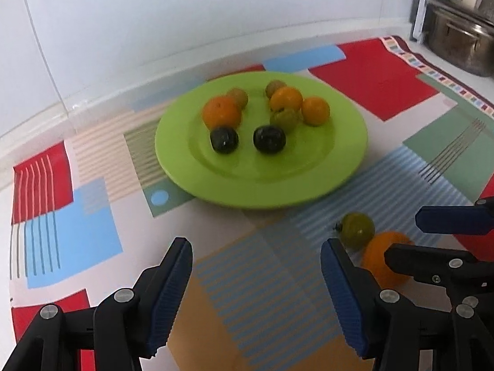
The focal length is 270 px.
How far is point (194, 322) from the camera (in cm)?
16.4
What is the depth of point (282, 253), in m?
0.199
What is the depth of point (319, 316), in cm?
16.4
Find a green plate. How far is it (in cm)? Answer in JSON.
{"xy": [320, 158], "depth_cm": 25.5}
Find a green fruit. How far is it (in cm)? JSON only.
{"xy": [356, 230], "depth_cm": 18.6}
